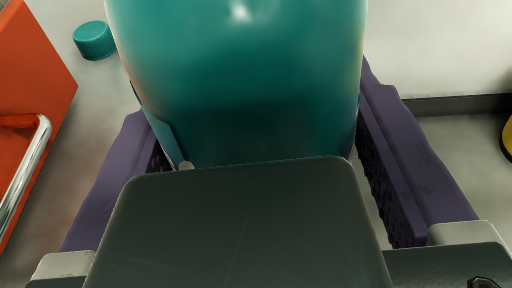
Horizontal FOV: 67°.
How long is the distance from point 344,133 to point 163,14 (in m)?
0.052

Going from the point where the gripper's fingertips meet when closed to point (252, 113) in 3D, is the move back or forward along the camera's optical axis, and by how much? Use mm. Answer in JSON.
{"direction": "back", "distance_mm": 91}

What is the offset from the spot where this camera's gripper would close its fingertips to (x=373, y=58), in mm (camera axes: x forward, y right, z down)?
(1056, 370, -240)

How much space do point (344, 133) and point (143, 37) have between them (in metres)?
0.052

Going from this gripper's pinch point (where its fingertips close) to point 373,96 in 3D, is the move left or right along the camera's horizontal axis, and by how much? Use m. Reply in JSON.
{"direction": "right", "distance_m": 0.036}

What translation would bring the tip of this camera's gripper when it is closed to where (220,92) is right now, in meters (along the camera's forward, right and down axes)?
(-0.095, -0.008, 0.021)

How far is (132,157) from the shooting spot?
0.111 meters

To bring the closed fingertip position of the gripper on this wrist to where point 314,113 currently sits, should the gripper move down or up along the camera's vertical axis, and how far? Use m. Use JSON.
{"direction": "down", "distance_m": 0.024}

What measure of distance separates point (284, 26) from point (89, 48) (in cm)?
38.6

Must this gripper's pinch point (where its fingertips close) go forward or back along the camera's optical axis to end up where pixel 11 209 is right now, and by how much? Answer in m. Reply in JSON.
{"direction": "forward", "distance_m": 0.047}

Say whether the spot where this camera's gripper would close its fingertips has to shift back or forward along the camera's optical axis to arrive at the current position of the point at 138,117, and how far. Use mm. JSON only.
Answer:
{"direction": "back", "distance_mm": 37}

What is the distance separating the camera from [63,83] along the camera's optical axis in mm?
328

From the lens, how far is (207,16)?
0.063 metres

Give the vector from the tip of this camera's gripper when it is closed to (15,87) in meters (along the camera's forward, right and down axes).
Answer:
(0.106, -0.170, -0.010)

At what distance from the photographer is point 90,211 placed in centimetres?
9.5

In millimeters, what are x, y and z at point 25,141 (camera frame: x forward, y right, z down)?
(279, -166, -2)

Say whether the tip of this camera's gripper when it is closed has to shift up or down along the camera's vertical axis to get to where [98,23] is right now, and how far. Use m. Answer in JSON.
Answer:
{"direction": "up", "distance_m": 0.098}

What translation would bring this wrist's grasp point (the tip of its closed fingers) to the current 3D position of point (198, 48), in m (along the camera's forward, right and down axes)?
(-0.100, -0.011, 0.014)

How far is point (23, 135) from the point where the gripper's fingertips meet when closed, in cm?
20.3

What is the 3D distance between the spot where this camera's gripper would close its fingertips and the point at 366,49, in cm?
111.6
